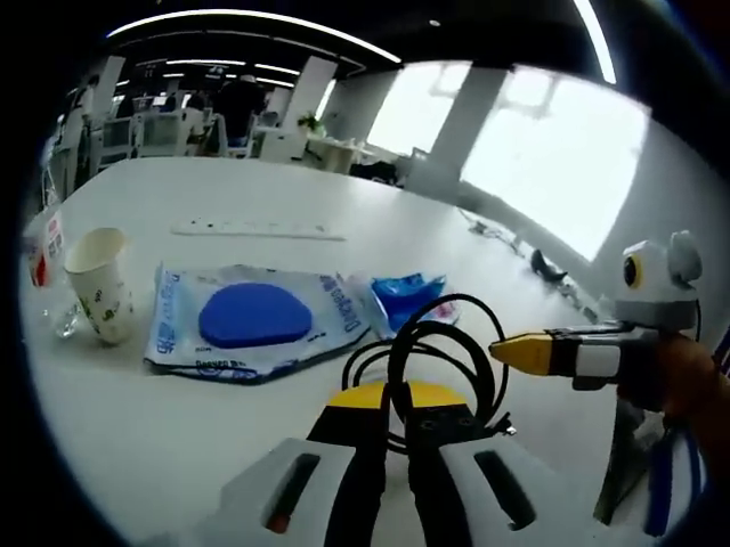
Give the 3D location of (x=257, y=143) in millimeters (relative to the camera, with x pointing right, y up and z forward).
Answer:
(-1552, 1614, 2213)

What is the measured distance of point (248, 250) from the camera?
11.27 inches

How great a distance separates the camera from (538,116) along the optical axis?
5.614 feet

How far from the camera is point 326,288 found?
0.265 meters

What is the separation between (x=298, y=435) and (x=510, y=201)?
2536mm

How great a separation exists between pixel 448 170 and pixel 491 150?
1265mm

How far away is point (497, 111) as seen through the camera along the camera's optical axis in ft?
6.728

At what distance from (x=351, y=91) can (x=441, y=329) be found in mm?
6091

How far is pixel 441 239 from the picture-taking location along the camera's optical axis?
641 millimetres

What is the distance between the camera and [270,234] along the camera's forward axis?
34.1 cm

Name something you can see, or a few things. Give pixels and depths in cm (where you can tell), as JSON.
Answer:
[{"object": "blue-and-white packet", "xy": [245, 320], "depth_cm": 18.4}, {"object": "paper cup", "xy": [100, 284]}, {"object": "coiled black cable", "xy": [440, 353]}, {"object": "white table", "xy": [228, 194], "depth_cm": 40.2}]

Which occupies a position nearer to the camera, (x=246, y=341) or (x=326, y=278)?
(x=246, y=341)

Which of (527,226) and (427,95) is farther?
(427,95)

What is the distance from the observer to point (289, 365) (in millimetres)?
173

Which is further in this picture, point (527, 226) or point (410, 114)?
point (410, 114)

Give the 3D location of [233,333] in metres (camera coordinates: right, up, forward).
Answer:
(-0.129, -0.044, 0.168)

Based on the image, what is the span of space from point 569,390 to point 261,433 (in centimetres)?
42.4

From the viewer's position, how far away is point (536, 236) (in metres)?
1.939
